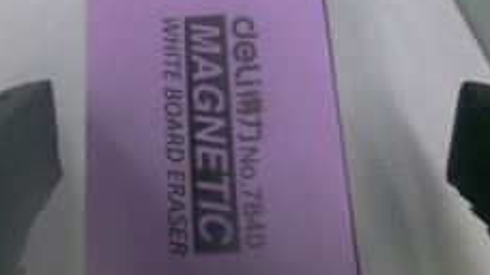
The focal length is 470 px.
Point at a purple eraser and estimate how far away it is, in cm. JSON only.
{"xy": [222, 250], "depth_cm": 8.4}
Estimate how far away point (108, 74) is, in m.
0.095
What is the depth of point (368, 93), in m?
0.118
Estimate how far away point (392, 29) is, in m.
0.122
